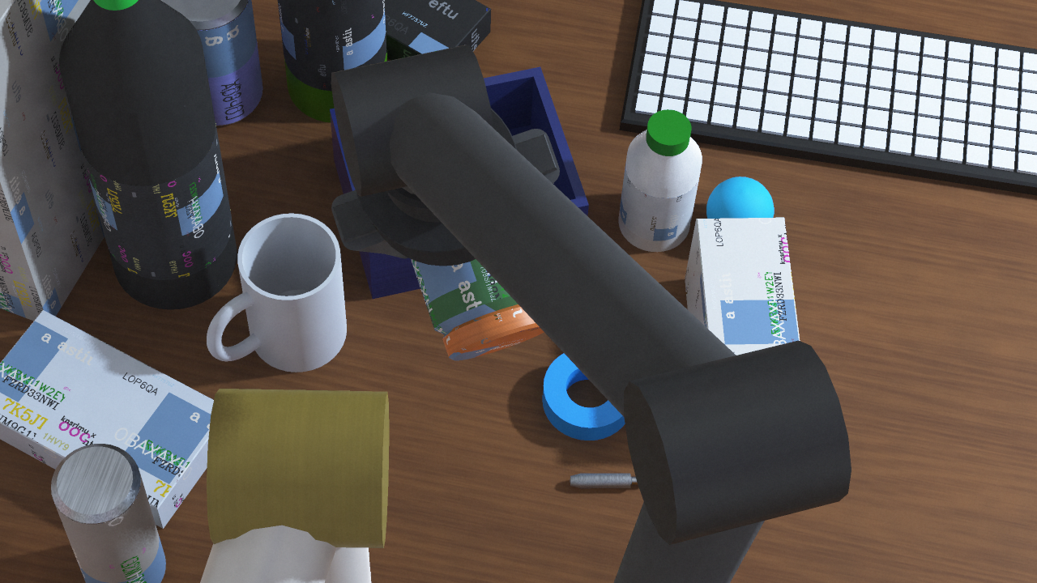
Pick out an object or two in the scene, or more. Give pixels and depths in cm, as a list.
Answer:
- can [108, 516]: 118.3 cm
- plug [603, 480]: 134.1 cm

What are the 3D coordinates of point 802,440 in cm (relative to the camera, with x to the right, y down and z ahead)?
(9.2, 4.8, 64.7)

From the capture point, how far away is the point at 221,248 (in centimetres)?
138.5

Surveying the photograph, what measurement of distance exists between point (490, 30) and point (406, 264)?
0.24m

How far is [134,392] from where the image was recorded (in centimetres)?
134.0

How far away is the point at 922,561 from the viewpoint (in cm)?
132.8

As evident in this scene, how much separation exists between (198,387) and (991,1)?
69.2cm

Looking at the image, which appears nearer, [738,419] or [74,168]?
[738,419]

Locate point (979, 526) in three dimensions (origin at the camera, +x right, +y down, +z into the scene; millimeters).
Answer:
(309, 158, 1342)

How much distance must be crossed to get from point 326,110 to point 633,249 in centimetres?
25.1

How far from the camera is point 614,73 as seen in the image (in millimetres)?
1530

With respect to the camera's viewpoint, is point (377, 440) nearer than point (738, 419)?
No

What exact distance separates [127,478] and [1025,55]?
763mm

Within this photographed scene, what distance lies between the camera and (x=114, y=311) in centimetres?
140.8

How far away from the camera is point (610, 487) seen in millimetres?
1343

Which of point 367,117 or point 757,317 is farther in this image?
point 757,317

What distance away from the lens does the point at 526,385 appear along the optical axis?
4.551 ft

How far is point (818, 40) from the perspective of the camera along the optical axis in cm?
153.1
